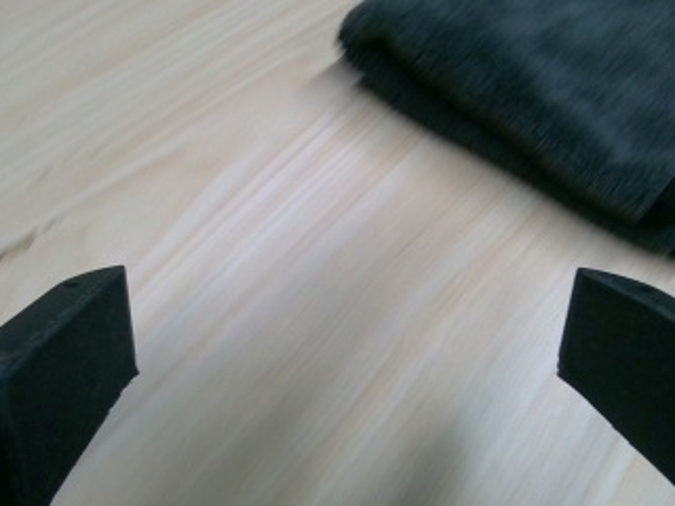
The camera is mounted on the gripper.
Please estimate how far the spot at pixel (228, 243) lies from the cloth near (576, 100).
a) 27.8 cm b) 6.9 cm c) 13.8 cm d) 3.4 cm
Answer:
c
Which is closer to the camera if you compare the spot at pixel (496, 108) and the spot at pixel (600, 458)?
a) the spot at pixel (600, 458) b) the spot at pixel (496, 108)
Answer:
a
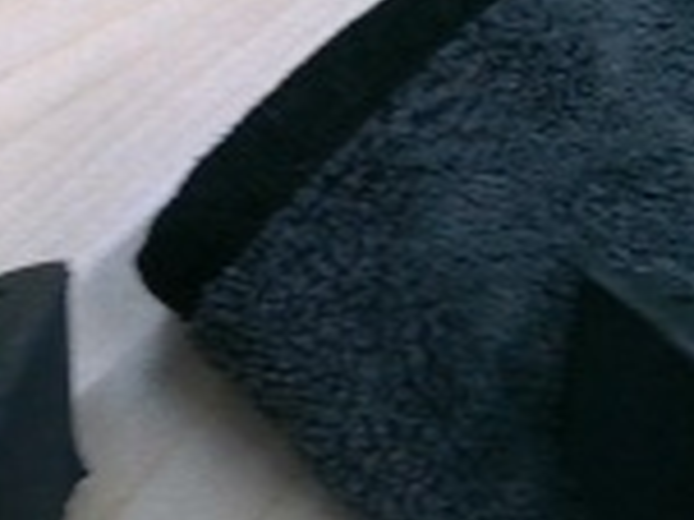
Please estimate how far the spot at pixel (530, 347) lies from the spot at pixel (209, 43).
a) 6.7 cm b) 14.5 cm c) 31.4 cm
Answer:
a
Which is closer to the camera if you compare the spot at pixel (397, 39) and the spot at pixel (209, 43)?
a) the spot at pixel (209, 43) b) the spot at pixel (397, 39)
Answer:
b
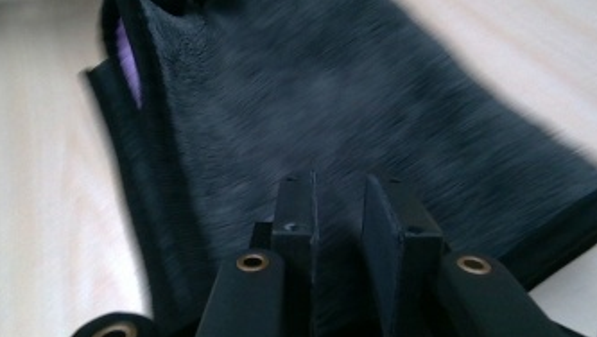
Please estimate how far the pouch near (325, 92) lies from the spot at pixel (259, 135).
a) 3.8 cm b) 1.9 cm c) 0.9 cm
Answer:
a
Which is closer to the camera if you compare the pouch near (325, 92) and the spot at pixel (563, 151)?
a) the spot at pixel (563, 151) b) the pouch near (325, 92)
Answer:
a
